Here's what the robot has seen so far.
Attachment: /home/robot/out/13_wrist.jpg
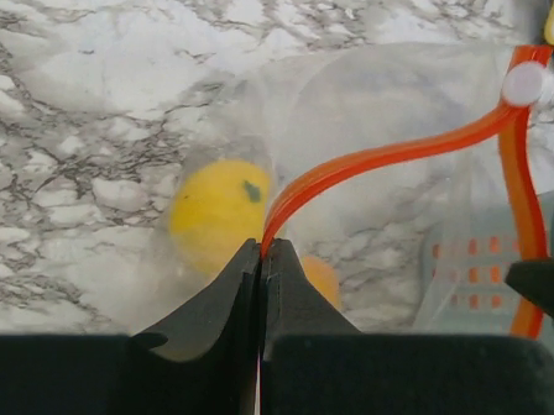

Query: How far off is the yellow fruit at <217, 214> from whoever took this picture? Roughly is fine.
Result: 31 centimetres.
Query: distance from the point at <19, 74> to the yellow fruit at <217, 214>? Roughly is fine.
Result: 17 centimetres.
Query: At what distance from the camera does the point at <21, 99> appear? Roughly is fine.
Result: 33 centimetres.
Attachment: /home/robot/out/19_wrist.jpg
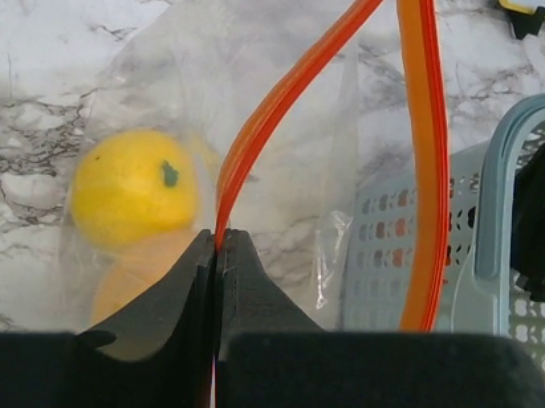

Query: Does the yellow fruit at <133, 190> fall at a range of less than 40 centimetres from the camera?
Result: Yes.
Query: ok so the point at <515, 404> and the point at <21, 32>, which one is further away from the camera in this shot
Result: The point at <21, 32>.
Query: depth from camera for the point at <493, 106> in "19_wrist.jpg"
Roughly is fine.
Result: 57 centimetres.
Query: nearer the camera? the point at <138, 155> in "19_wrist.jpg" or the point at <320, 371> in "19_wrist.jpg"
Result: The point at <320, 371> in "19_wrist.jpg".
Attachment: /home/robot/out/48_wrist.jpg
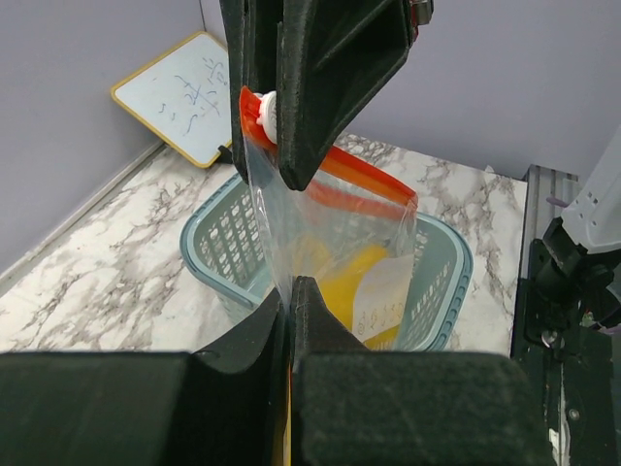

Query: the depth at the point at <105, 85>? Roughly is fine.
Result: 65 centimetres.
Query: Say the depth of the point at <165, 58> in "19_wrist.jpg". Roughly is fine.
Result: 39 centimetres.
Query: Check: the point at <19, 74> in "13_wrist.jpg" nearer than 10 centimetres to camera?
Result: No.
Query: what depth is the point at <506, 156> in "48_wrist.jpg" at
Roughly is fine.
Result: 78 centimetres.
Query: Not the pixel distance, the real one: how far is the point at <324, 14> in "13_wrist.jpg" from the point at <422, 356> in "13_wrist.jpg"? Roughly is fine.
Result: 46 centimetres.
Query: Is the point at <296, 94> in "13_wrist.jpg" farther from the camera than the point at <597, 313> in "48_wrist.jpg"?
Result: No.
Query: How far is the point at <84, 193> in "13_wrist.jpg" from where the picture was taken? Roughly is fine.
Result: 34 centimetres.
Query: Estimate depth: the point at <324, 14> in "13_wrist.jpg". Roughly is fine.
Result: 45 centimetres.
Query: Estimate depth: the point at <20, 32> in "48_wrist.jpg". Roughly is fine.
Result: 51 centimetres.
